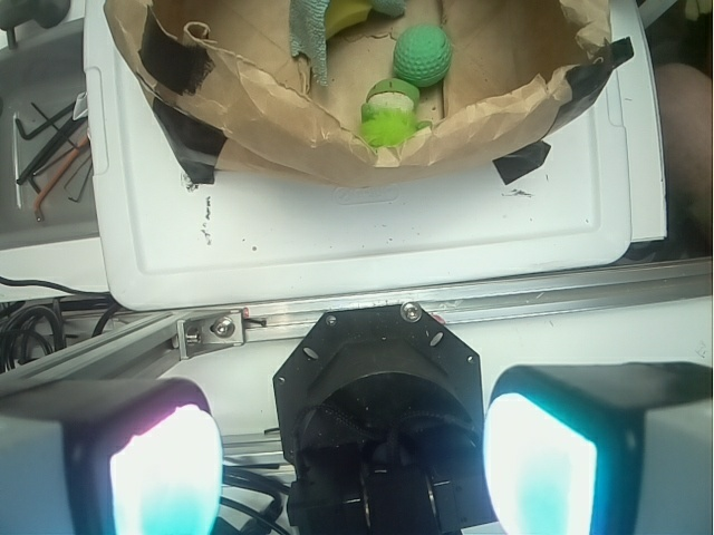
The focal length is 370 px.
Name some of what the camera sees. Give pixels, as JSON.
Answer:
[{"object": "board", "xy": [368, 239]}, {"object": "aluminium rail", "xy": [536, 294]}]

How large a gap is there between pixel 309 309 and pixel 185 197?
13.6 cm

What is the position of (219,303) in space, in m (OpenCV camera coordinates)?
(-0.096, 0.025, 0.293)

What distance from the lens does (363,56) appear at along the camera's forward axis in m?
0.277

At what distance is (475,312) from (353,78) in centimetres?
20.6

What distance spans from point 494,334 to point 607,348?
10.0 centimetres

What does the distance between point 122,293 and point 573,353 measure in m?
0.377

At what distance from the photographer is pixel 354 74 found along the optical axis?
27.7cm

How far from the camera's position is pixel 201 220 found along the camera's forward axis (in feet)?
0.977

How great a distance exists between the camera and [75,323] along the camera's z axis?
1.062 ft

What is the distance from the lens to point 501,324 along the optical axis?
0.972 ft

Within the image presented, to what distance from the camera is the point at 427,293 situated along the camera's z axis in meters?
0.293

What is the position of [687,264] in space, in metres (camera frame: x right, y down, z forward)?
(0.305, -0.007, 0.294)

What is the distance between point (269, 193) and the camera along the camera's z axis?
0.297m

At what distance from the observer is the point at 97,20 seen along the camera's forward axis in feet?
0.958
